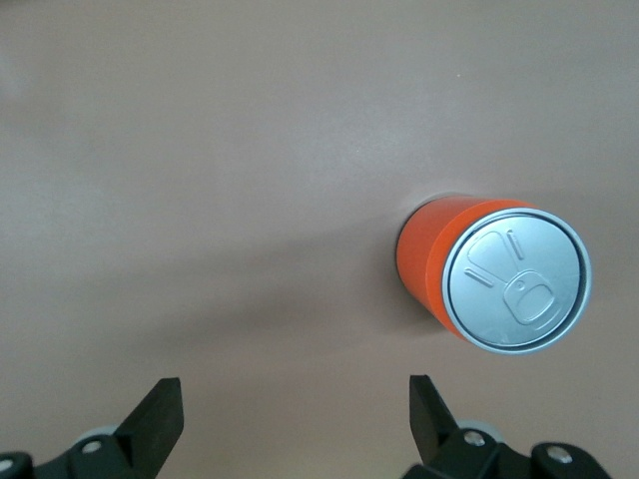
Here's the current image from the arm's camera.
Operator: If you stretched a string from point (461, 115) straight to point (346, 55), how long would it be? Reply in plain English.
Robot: About 19.8 cm.
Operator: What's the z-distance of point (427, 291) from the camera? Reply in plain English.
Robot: It's about 46.0 cm away.
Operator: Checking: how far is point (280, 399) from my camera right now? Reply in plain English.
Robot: I'd estimate 65.0 cm.
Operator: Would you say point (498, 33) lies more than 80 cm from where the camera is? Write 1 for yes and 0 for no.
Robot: 0
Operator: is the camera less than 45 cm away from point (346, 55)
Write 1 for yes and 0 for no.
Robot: 0
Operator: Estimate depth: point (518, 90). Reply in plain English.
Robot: I'd say 58.8 cm.
